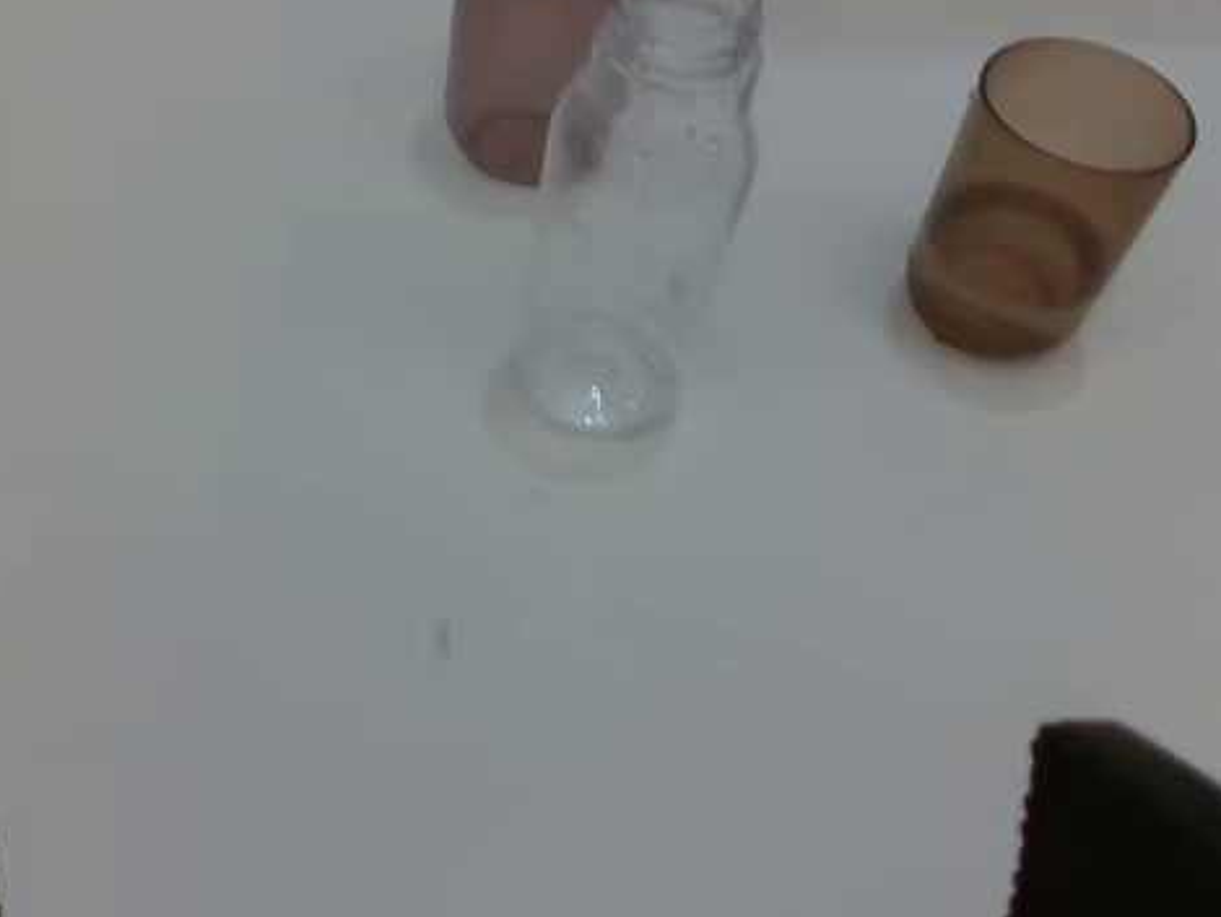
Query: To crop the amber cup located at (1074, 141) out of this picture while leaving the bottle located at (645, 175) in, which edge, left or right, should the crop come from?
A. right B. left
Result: A. right
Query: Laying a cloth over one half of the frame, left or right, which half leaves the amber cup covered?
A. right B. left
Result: A. right
